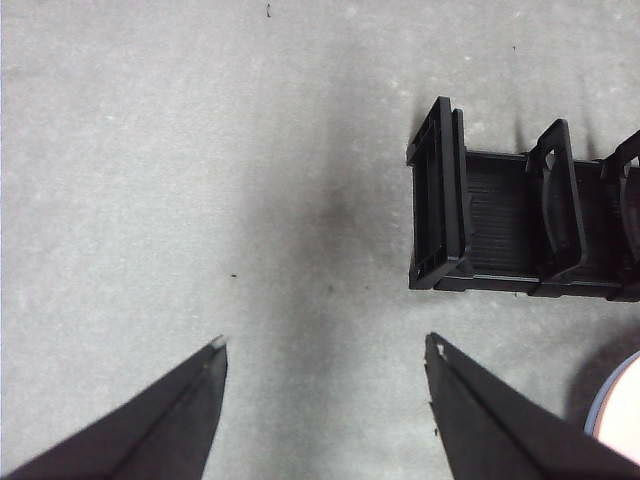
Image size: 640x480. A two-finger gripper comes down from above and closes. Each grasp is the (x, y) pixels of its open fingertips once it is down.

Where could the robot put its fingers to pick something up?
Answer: [[398, 194], [478, 190]]

